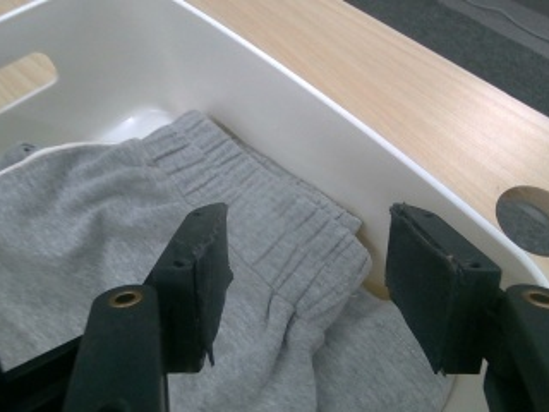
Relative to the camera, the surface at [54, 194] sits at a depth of 0.186 m.
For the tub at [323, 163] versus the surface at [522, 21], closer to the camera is the tub at [323, 163].
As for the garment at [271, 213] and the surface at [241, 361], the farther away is the garment at [271, 213].
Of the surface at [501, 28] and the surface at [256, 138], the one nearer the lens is the surface at [256, 138].
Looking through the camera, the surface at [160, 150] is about 0.201 m away.
